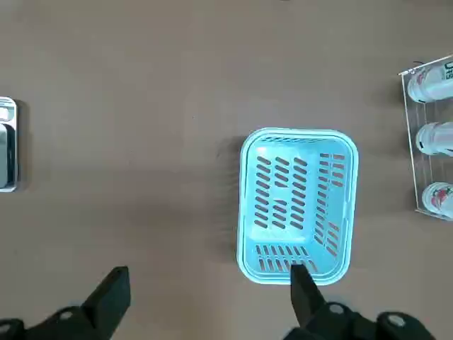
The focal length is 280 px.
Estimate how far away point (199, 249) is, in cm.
63.2
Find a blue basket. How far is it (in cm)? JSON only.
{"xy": [299, 173], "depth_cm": 61.7}
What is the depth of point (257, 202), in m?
0.622
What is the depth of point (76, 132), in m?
0.604
